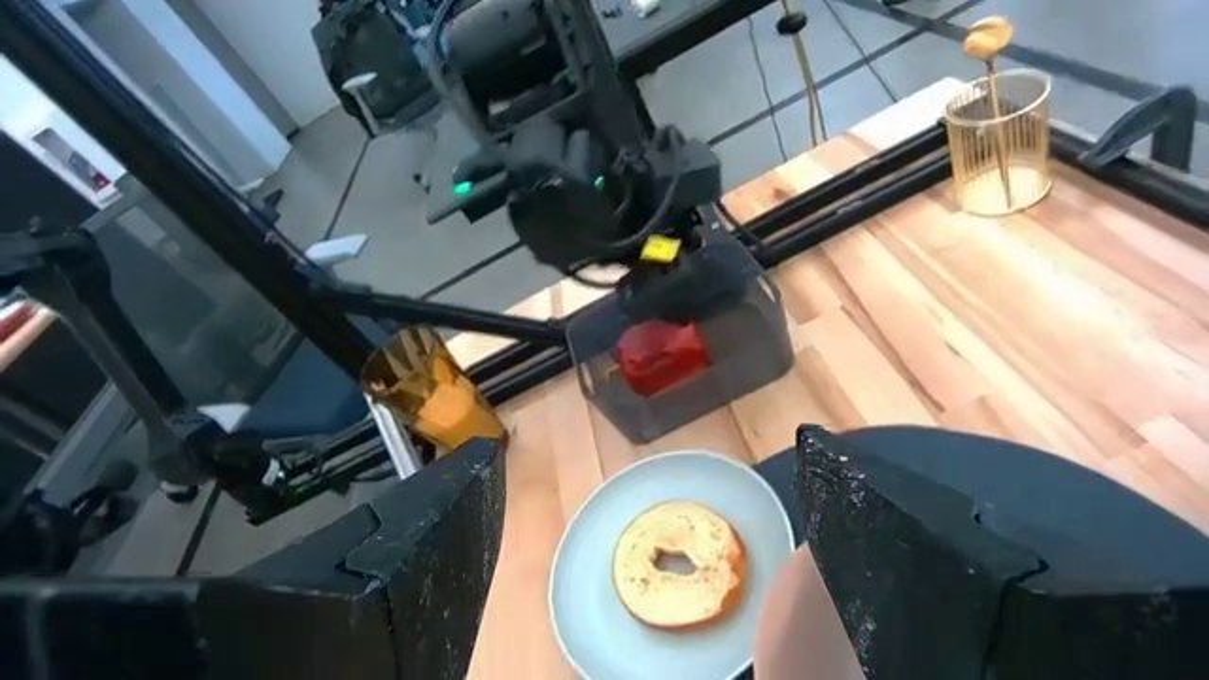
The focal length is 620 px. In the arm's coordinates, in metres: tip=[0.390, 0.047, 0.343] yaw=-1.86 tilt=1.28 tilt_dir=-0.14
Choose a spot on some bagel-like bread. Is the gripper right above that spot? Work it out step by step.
Bagel-like bread: at (673, 601)
Spot straight below the gripper: below the picture
Offset right in the picture ≈ -0.112 m
Offset up in the picture ≈ 0.148 m
Picture right, in the arm's axes = (cos(yaw), sin(yaw)) = (cos(-1.86), sin(-1.86)) = (-0.285, -0.958)
Picture up, in the arm's axes = (-sin(yaw), cos(yaw)) = (0.958, -0.285)
Move = offset right × picture right + offset up × picture up = -0.112 × (-0.285, -0.958) + 0.148 × (0.958, -0.285) = (0.174, 0.065) m
Goal = tip + move = (0.390, 0.047) + (0.174, 0.065) = (0.564, 0.112) m
Distance to move = √(0.174² + 0.065²) = 0.186 m
Lined up (within 0.02 m)? 0.186 ≥ 0.02, so no
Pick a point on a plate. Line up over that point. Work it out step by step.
Plate: at (614, 648)
Spot straight below the gripper: below the picture
Offset right in the picture ≈ -0.165 m
Offset up in the picture ≈ 0.131 m
Picture right, in the arm's axes = (cos(yaw), sin(yaw)) = (cos(-1.86), sin(-1.86)) = (-0.285, -0.958)
Picture up, in the arm's axes = (-sin(yaw), cos(yaw)) = (0.958, -0.285)
Move = offset right × picture right + offset up × picture up = -0.165 × (-0.285, -0.958) + 0.131 × (0.958, -0.285) = (0.173, 0.121) m
Goal = tip + move = (0.390, 0.047) + (0.173, 0.121) = (0.563, 0.168) m
Distance to move = √(0.173² + 0.121²) = 0.211 m
Already lined up (within 0.02 m)? 0.211 ≥ 0.02, so no
